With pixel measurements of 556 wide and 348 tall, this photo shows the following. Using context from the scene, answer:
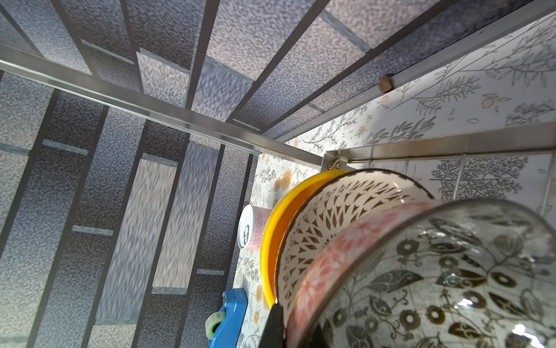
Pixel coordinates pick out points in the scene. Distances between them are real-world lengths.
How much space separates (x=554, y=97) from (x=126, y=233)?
2.250ft

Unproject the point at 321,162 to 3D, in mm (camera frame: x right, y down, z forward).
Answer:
(44, -10, 226)

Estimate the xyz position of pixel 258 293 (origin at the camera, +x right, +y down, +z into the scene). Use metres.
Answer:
(-0.038, 0.220, 0.438)

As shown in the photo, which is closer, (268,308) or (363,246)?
(363,246)

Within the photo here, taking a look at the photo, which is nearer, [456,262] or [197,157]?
[456,262]

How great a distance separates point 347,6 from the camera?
0.228 m

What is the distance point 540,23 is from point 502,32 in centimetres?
3.5

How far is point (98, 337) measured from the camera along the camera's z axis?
1.641 ft

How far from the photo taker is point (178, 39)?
341 millimetres

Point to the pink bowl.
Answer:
[341, 252]

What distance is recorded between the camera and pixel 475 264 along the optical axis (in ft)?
0.314

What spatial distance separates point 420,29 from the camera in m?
0.228

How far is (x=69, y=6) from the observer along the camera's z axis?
0.331 metres

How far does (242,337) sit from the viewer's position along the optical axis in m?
0.451

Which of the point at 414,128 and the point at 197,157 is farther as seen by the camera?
the point at 197,157

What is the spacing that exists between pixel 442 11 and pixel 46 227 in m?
0.722

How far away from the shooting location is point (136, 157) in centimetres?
56.8

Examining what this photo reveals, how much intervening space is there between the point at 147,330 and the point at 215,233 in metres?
0.254
